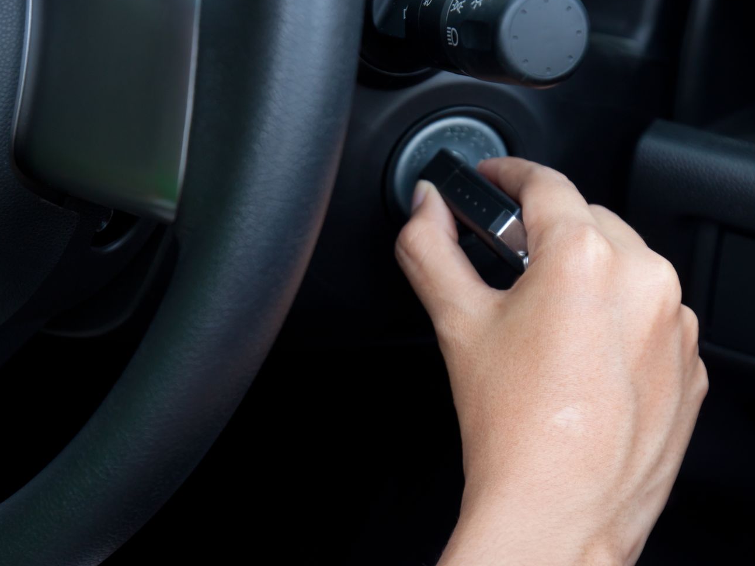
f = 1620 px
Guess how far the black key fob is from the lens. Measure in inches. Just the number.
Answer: 20
